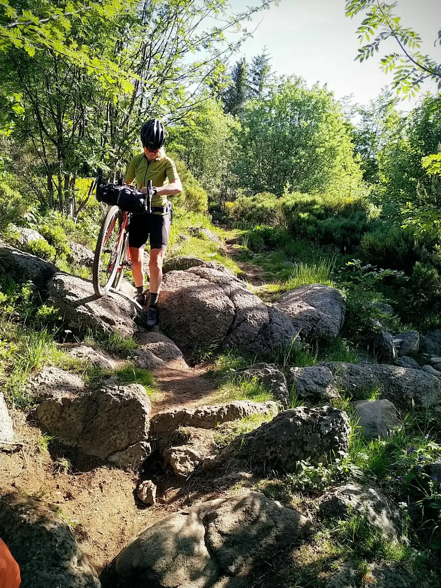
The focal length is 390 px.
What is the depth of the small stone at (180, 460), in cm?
294.1
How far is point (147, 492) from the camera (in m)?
2.721
